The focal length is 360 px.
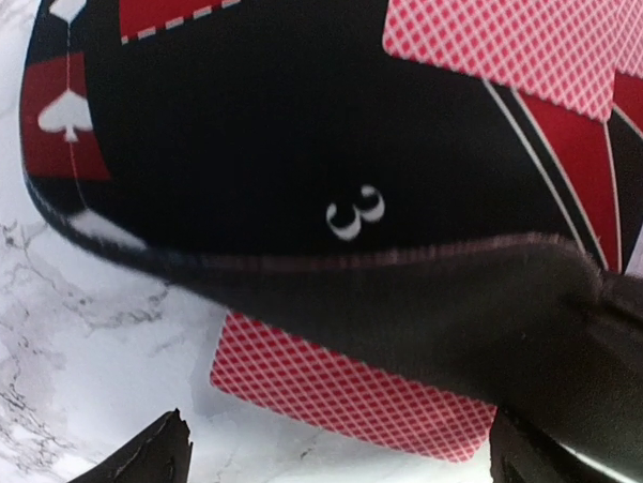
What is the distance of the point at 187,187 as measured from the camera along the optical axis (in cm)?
8.3

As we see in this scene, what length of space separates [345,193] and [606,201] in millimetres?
71

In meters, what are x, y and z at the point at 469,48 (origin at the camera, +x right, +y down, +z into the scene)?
(0.034, -0.045, 0.071)

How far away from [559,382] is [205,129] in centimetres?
10.7

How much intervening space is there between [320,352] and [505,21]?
97mm

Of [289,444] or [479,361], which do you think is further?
[289,444]

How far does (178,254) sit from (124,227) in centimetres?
1.8

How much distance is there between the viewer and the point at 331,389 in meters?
0.095

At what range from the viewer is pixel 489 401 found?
0.084 metres

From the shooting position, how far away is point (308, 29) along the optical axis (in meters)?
0.073

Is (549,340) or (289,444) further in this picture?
(289,444)

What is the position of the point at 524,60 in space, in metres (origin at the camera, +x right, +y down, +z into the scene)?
(0.048, -0.044, 0.070)

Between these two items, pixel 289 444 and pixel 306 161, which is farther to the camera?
pixel 289 444

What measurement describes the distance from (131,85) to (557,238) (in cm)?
11.6

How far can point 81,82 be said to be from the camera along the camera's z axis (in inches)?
3.12

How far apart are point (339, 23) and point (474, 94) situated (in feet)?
0.115

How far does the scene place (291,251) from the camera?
0.277ft

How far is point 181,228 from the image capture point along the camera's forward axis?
86 mm

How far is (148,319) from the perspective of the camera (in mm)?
95

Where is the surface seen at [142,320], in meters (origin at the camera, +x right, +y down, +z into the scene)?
(-0.052, 0.023, 0.096)

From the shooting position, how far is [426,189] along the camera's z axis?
0.079 meters
